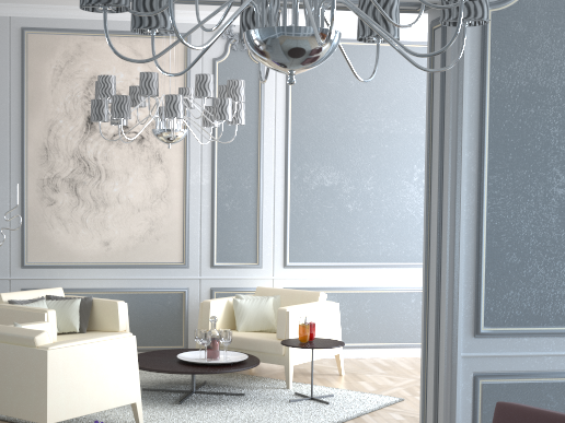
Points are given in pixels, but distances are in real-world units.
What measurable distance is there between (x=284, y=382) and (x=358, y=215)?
170cm

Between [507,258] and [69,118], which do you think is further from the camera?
[69,118]

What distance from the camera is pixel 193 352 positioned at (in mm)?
6528

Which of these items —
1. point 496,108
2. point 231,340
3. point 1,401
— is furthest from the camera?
point 231,340

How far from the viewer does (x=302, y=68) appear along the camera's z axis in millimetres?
2309

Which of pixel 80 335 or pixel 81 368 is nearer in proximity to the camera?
pixel 81 368

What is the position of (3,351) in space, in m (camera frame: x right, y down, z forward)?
(-1.47, 0.74, 5.07)

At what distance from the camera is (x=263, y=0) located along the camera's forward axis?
2.29 m

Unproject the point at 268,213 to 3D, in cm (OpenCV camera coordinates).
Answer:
(-11, 2, 776)

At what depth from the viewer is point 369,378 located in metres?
7.07

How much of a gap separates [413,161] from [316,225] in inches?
37.7

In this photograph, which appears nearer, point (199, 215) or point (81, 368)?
point (81, 368)

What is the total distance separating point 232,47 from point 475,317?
13.3 feet

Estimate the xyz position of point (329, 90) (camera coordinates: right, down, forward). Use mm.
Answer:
(370, -972, 7826)

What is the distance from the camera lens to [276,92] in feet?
25.4

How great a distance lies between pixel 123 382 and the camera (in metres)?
5.33

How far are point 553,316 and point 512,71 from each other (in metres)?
1.09

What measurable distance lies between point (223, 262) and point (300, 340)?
162 cm

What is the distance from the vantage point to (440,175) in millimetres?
4290

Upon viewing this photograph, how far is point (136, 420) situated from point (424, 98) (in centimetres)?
385

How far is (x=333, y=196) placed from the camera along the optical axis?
7855 mm

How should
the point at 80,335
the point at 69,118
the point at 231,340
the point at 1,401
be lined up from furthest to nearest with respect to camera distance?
1. the point at 69,118
2. the point at 80,335
3. the point at 231,340
4. the point at 1,401

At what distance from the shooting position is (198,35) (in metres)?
7.62
